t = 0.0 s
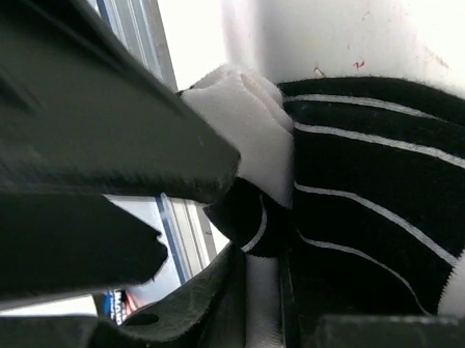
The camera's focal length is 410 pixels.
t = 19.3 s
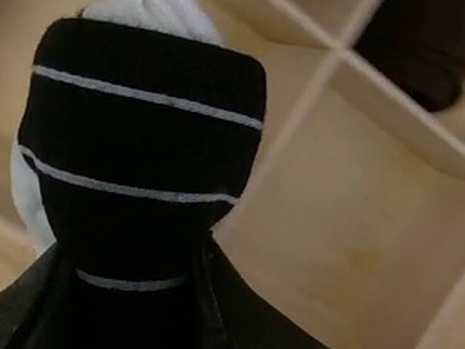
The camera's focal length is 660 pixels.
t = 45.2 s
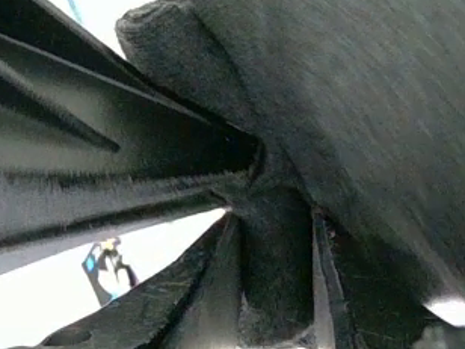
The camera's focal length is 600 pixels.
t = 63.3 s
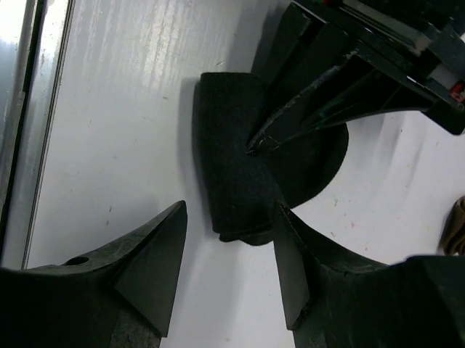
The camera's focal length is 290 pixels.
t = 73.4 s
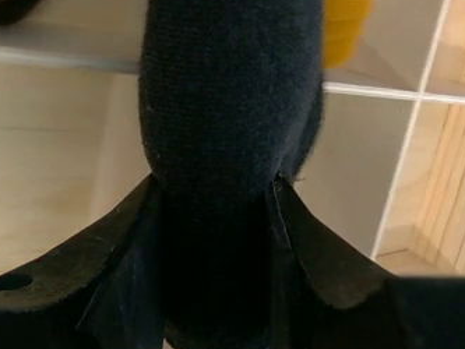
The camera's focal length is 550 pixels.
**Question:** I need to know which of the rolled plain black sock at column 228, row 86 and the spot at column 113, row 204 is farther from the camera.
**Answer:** The spot at column 113, row 204 sits farther back.

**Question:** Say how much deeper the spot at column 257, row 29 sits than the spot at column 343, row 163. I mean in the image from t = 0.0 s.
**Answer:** 0.035 m behind.

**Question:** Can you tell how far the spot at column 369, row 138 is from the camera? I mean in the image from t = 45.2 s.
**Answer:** Roughly 0.108 m from the viewpoint.

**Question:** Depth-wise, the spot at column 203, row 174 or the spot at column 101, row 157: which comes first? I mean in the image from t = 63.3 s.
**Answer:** Looks like the spot at column 101, row 157.

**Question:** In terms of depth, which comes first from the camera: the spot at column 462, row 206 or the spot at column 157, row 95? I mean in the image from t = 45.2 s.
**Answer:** Going with the spot at column 462, row 206.

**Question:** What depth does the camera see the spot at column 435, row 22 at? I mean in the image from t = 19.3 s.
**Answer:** 0.244 m, roughly.

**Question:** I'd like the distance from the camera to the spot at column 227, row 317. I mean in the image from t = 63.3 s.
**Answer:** 0.216 m.

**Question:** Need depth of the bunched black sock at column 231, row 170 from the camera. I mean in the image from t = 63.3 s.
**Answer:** About 0.166 m.

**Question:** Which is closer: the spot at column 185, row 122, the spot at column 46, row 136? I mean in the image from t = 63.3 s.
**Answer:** The nearer one is the spot at column 46, row 136.

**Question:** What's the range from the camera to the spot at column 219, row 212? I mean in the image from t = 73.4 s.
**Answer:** The camera is 0.124 m from the spot at column 219, row 212.

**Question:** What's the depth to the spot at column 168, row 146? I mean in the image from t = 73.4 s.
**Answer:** About 0.120 m from the camera.

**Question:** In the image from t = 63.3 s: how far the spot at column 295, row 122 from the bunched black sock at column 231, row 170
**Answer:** 0.046 m or so.

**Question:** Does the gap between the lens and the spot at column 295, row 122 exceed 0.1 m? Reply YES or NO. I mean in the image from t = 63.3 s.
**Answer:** YES

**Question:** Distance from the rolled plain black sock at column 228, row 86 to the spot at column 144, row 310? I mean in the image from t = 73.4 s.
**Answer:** They're about 0.046 m apart.

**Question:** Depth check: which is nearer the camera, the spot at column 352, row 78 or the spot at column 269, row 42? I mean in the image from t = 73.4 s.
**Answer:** The spot at column 269, row 42 is closer to the camera.

